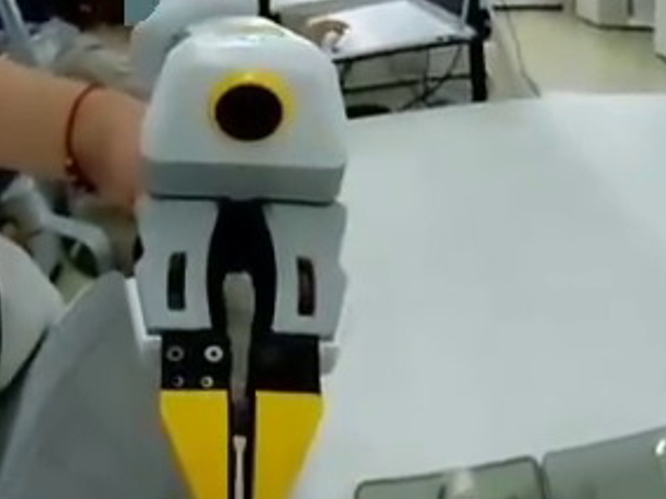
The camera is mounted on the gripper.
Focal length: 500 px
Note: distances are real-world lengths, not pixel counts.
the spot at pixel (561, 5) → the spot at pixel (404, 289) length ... 510.1 centimeters
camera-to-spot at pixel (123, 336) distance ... 30.9 centimeters
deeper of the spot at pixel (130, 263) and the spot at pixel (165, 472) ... the spot at pixel (130, 263)
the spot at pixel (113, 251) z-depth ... 102.7 centimeters
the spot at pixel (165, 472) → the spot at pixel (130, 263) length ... 82.7 centimeters
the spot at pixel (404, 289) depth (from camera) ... 47.3 centimeters
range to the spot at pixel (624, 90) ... 262.0 centimeters
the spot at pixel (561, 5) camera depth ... 424.0 centimeters
